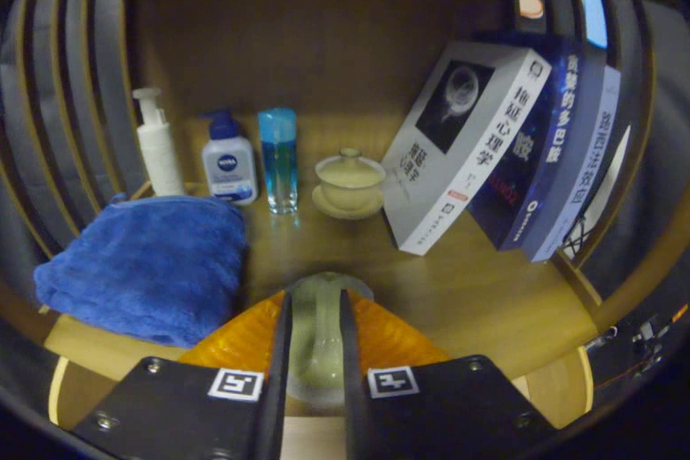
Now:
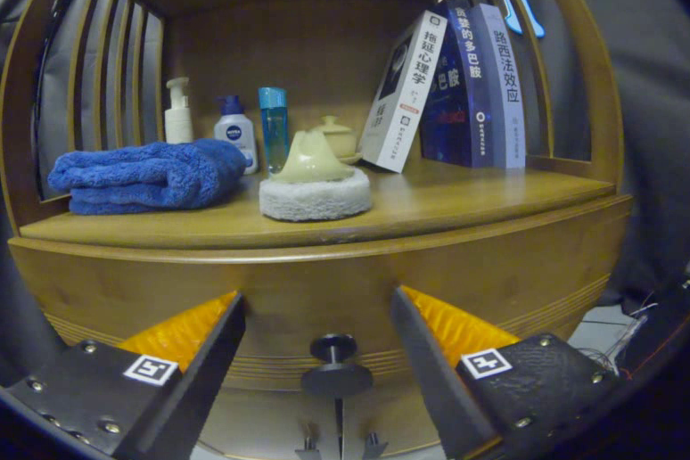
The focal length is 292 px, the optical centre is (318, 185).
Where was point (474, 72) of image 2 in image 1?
[553, 155]
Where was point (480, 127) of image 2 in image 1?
[527, 216]
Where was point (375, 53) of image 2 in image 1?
[422, 48]
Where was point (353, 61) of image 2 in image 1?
[391, 57]
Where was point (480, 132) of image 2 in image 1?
[524, 221]
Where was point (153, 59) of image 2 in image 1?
[116, 45]
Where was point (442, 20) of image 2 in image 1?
[545, 70]
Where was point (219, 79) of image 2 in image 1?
[204, 72]
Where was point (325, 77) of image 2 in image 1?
[350, 77]
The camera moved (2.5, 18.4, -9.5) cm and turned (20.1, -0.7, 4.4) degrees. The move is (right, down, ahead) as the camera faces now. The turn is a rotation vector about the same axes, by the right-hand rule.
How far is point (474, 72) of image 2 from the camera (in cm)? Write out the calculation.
Match in image 1: (553, 155)
Lens distortion: too large to triangulate
Depth by eye ≈ 30.0 cm
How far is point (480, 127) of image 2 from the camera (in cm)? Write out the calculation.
Match in image 1: (527, 216)
Lens distortion: too large to triangulate
Depth by eye ≈ 31.4 cm
